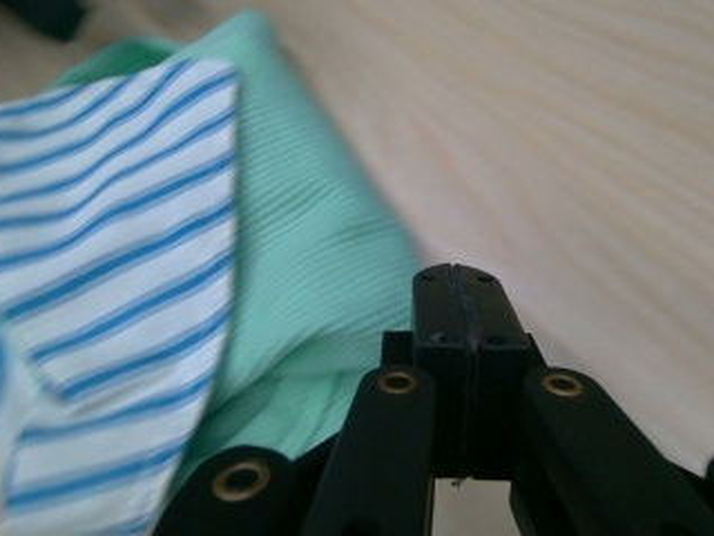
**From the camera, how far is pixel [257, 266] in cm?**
14.8 cm

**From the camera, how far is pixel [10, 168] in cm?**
18.8 cm

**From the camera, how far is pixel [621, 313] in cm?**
13.8 cm

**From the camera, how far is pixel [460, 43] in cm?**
19.5 cm

